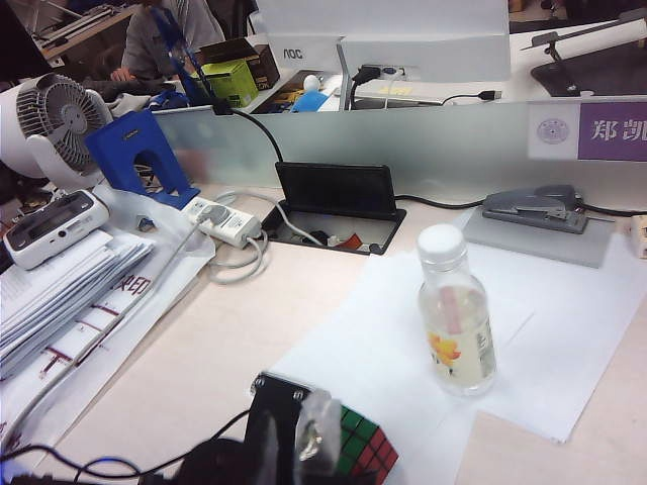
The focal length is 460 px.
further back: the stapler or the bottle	The stapler
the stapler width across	5.2cm
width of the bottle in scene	5.8cm
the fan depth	94.0cm
